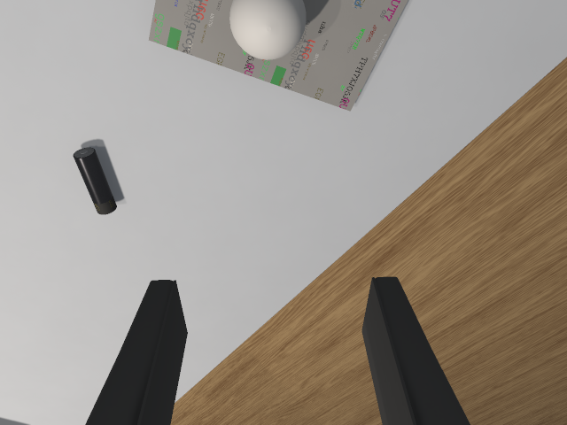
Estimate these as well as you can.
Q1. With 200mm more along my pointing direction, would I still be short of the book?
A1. yes

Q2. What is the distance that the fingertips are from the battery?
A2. 351mm

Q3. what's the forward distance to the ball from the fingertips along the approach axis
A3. 229mm

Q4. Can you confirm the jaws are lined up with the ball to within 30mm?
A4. yes

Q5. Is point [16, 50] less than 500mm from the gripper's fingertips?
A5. yes

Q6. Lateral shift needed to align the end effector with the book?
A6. right: 36mm

